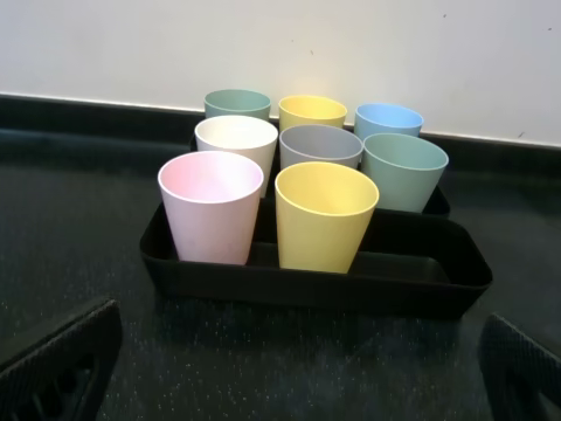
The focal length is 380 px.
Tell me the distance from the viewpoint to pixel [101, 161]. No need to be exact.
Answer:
~0.47 meters.
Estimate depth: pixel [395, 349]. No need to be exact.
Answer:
~0.27 meters.
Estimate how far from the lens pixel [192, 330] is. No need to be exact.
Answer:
~0.27 meters.
